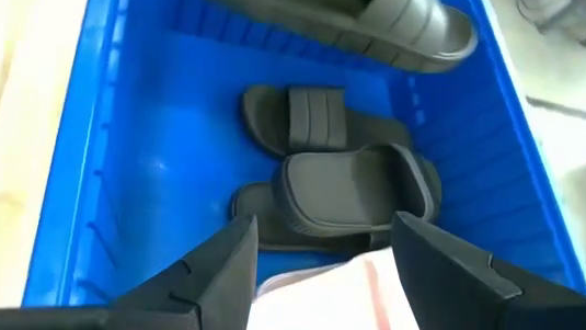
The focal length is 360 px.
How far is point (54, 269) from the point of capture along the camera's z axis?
0.613 feet

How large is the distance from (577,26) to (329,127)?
3.876 m

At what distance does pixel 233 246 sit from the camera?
79 mm

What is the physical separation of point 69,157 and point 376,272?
0.279 metres

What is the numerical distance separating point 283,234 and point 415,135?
270mm

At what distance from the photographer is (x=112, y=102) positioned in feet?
0.808

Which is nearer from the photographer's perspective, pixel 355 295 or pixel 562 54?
pixel 355 295

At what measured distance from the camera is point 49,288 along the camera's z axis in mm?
183

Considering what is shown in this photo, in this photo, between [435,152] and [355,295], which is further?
[435,152]

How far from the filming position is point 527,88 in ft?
8.169

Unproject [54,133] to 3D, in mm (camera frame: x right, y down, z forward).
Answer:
(-262, -35, 395)

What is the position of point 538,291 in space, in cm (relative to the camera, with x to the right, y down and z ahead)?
(4.4, 2.3, 6.2)

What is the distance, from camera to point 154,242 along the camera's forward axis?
38.1 cm

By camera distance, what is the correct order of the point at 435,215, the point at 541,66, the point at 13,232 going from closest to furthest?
1. the point at 13,232
2. the point at 435,215
3. the point at 541,66

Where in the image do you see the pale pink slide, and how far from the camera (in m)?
[328,306], 0.349 m

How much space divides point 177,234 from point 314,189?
0.160 m

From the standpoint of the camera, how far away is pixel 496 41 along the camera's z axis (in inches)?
17.35

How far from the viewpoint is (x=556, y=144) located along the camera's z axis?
233.8 cm
